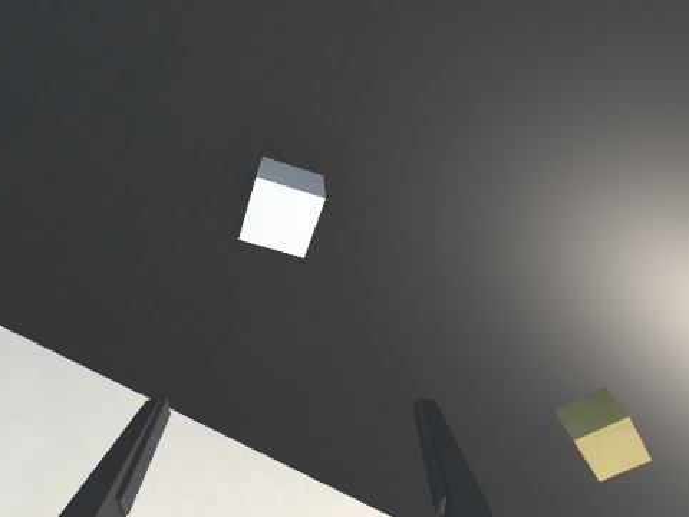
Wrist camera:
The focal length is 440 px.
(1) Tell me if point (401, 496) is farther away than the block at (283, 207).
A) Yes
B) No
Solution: A
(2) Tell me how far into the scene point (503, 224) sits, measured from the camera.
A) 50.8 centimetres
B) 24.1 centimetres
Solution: B
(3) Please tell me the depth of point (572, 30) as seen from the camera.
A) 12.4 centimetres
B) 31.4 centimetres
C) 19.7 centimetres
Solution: C
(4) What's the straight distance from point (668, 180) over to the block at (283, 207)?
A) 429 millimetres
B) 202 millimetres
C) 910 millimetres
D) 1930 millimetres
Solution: B
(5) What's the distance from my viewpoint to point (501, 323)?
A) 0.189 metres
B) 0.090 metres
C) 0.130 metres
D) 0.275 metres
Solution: D
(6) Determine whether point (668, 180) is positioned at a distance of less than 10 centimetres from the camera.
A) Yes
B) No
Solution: B
